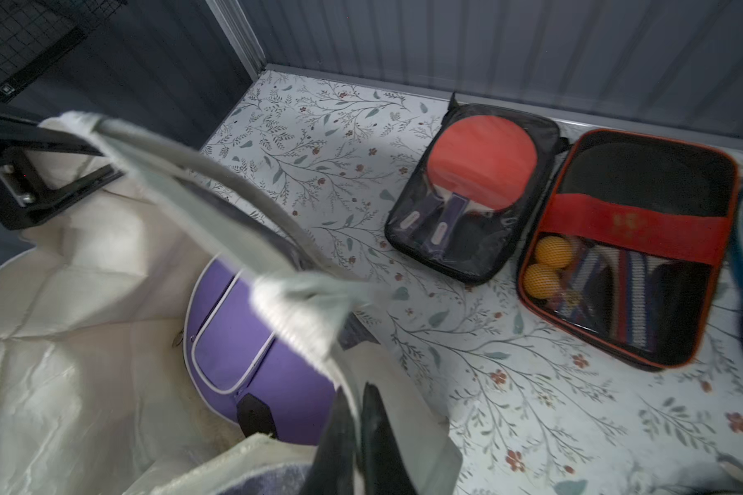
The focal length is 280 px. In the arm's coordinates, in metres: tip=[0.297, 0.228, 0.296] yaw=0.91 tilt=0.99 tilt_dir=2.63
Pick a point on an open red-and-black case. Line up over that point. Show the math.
Open red-and-black case: at (621, 240)
Going straight down, the gripper lands at: (364, 402)
Error right in the image ≈ 0.253 m
Error up in the image ≈ 0.161 m
Image right, in the arm's axes = (cos(yaw), sin(yaw)) = (cos(0.91), sin(0.91)) = (0.614, 0.790)
Image up, in the arm's axes = (-sin(yaw), cos(yaw)) = (-0.790, 0.614)
Move = error right * image right + error up * image up = 0.253 * (0.614, 0.790) + 0.161 * (-0.790, 0.614) = (0.028, 0.299) m
Goal = tip + move = (0.297, 0.228) + (0.028, 0.299) = (0.325, 0.527) m
Distance to move = sqrt(0.028^2 + 0.299^2) = 0.300 m
Already lined up (within 0.02 m)? 0.300 >= 0.02, so no
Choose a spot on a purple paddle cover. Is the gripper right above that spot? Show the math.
Purple paddle cover: at (249, 353)
Going straight down, the gripper lands at: (364, 402)
Error right in the image ≈ -0.136 m
Error up in the image ≈ 0.040 m
Image right, in the arm's axes = (cos(yaw), sin(yaw)) = (cos(0.91), sin(0.91)) = (0.614, 0.790)
Image up, in the arm's axes = (-sin(yaw), cos(yaw)) = (-0.790, 0.614)
Move = error right * image right + error up * image up = -0.136 * (0.614, 0.790) + 0.040 * (-0.790, 0.614) = (-0.115, -0.083) m
Goal = tip + move = (0.297, 0.228) + (-0.115, -0.083) = (0.182, 0.145) m
Distance to move = sqrt((-0.115)^2 + (-0.083)^2) = 0.142 m
Lined up (within 0.02 m)? 0.142 >= 0.02, so no
